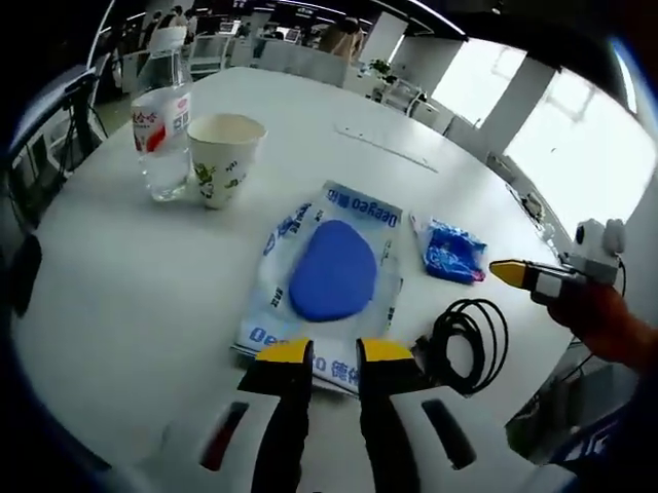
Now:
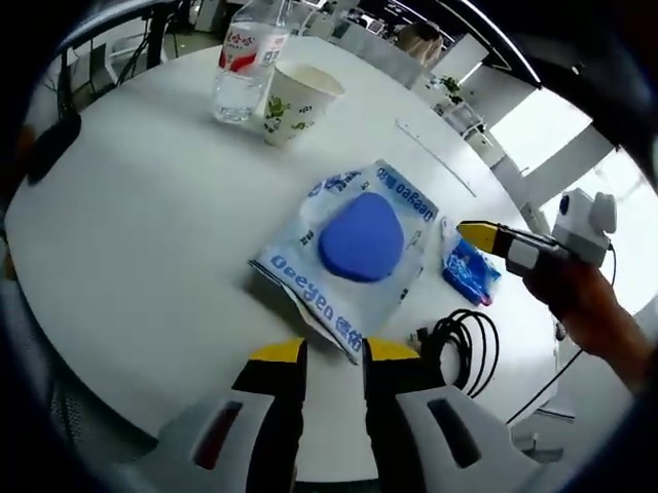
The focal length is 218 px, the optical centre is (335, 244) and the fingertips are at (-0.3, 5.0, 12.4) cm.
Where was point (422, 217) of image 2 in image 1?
[386, 224]
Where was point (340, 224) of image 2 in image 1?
[306, 268]
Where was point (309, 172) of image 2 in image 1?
[259, 224]
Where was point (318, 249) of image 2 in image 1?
[291, 304]
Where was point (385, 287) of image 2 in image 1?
[369, 313]
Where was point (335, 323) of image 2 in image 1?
[330, 371]
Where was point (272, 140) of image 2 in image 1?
[213, 203]
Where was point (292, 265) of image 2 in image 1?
[271, 332]
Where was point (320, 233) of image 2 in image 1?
[288, 287]
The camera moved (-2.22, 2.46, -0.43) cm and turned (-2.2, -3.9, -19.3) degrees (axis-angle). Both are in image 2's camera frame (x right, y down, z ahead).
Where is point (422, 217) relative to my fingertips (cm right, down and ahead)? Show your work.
Match in image 1: (386, 224)
Lens distortion: too large to triangulate
Depth ≈ 24.9 cm
Right of the camera ≈ 10.5 cm
Down from the camera ≈ -3.3 cm
Offset = (right, down, depth) − fingertips = (10.5, -3.3, 24.9) − (-0.3, 5.0, 12.4) = (10.8, -8.3, 12.5) cm
Would the fingertips close on that exact spot? no
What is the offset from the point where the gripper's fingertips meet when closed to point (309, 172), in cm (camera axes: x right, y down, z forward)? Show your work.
Match in image 1: (259, 224)
Lens distortion: too large to triangulate
Depth ≈ 21.4 cm
Right of the camera ≈ -2.6 cm
Down from the camera ≈ -7.5 cm
Offset = (right, down, depth) − fingertips = (-2.6, -7.5, 21.4) − (-0.3, 5.0, 12.4) = (-2.3, -12.5, 9.0) cm
Would the fingertips close on that exact spot? no
